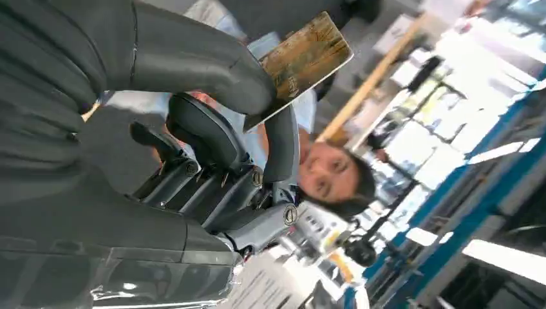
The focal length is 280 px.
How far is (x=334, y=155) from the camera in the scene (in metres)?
0.793
